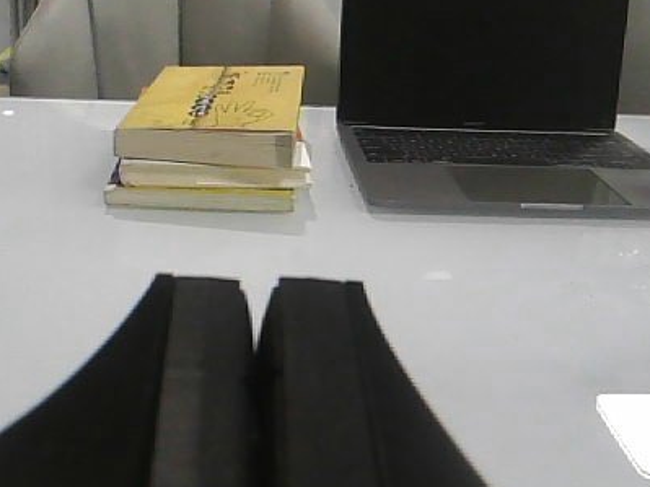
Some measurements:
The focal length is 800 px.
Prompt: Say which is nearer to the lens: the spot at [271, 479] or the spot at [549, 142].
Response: spot at [271, 479]

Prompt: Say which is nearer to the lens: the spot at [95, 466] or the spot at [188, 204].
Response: spot at [95, 466]

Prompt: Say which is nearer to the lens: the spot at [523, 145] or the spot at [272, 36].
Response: spot at [523, 145]

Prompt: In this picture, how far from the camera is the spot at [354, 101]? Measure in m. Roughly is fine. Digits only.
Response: 0.83

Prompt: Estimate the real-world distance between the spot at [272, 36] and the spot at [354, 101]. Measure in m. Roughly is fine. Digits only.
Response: 0.36

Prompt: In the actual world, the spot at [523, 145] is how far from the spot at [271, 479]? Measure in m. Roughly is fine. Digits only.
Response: 0.77

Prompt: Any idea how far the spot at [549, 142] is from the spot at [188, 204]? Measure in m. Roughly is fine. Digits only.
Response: 0.39

